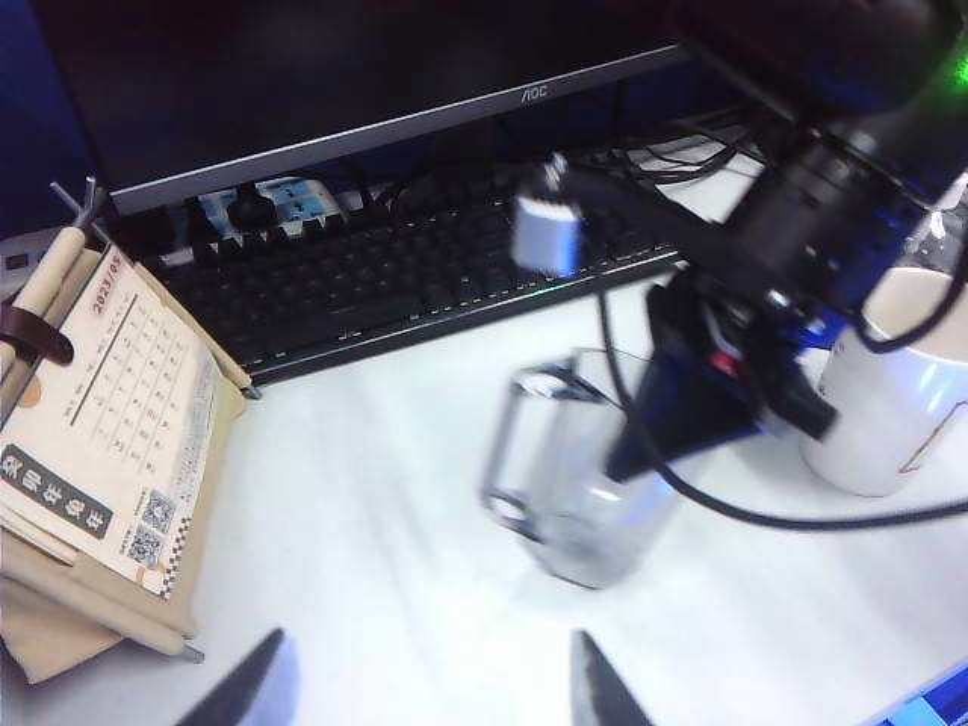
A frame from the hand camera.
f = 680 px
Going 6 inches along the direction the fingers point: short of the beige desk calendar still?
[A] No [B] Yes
B

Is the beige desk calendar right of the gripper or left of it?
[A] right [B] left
B

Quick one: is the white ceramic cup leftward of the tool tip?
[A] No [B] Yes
A

